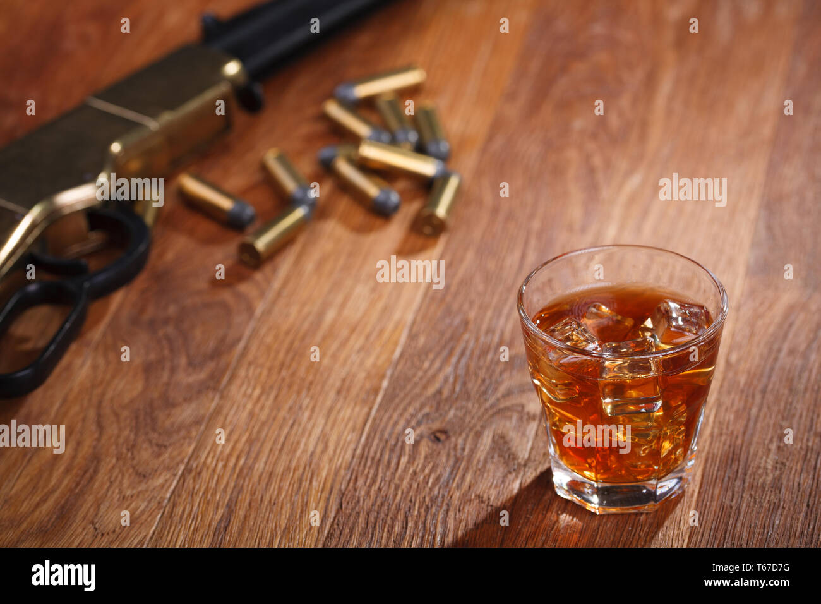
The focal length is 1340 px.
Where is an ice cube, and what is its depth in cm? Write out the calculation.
Position in the image: (629, 379)
Endpoints: (626, 340), (631, 413)
Apparent span = √((631 - 626)² + (413 - 340)²) = 73 px
Physical span ≈ 2.7 cm
Distance = focal length × physical span / apparent span = 1340 × 2.7 / 73 = 49.6 cm
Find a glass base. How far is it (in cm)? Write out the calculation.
Position in the image: (619, 491)
Endpoints: (557, 489), (681, 491)
Apparent span = √((681 - 557)² + (491 - 489)²) = 124 px
Physical span ≈ 5.0 cm
Distance = focal length × physical span / apparent span = 1340 × 5.0 / 124 = 54.0 cm
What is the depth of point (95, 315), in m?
0.665
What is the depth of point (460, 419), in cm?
58.8
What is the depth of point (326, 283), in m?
0.681
